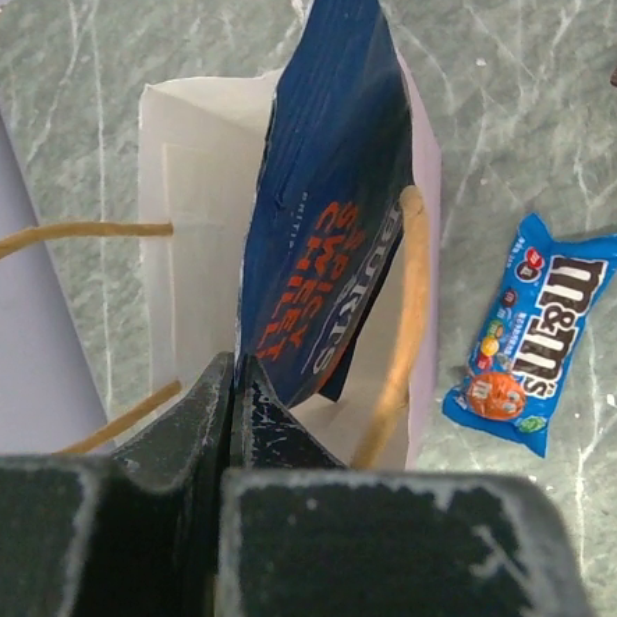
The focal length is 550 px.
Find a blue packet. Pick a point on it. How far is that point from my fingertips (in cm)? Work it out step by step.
Where the fingertips would meet: pixel (266, 369), depth ≈ 14.9 cm
Blue packet: pixel (556, 279), depth ≈ 29.1 cm
Ahead = object depth - fingertip depth = 29.1 - 14.9 = 14.2 cm
Right of the fingertips ≈ 15.7 cm
Down from the fingertips ≈ -3.0 cm
Total distance = √(ahead² + right² + down²) = √(14.2² + 15.7² + (-3.0)²) = 21.4 cm
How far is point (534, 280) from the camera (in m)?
0.29
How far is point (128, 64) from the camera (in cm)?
42.9
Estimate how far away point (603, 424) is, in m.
0.31
